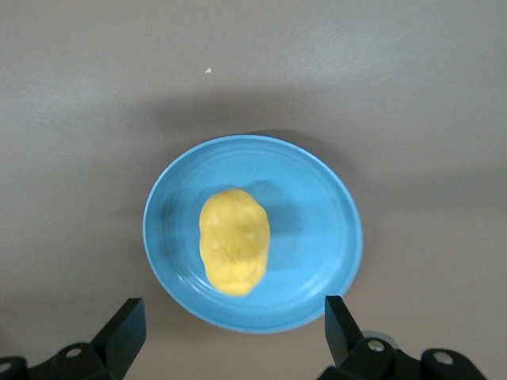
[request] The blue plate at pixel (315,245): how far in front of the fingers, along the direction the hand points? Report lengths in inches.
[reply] In the pointing direction, the distance still to close between the jaws and the blue plate at pixel (315,245) is 5.1in.
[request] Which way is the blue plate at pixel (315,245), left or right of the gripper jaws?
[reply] To line up with the blue plate at pixel (315,245), the gripper must shift right.
